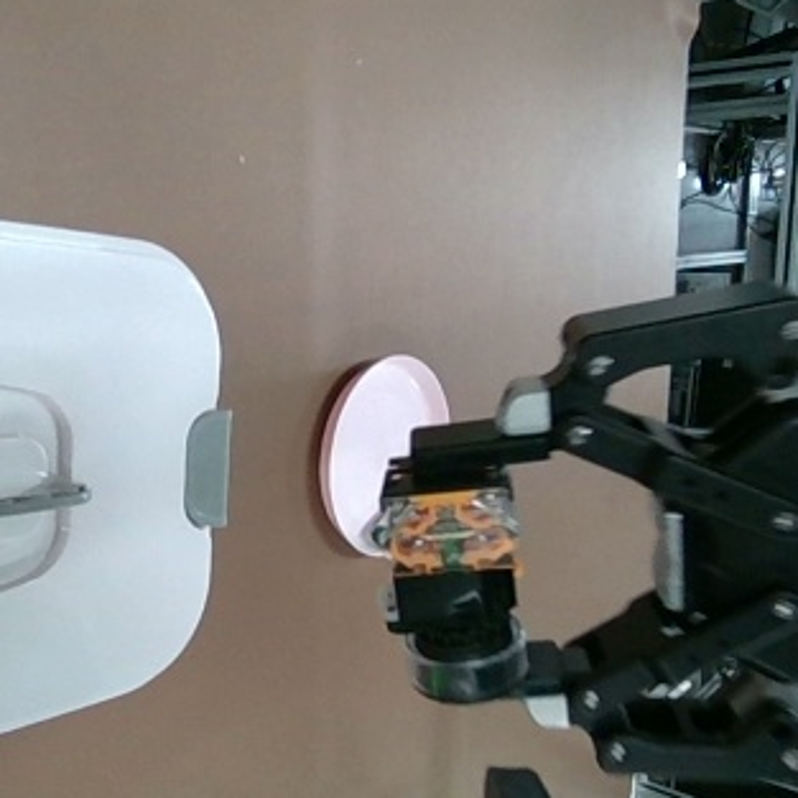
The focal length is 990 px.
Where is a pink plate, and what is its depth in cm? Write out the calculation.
Pixel: (393, 399)
Edges: (334, 527), (416, 360)
Size in the image = √((416 - 334)² + (527 - 360)²) = 186 px
Actual size ≈ 17.6 cm
Depth = focal length · actual size / size in the image = 990 · 17.6 / 186 = 93.7 cm
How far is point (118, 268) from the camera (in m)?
0.48
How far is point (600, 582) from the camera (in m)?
1.32
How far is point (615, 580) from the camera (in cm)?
135.3
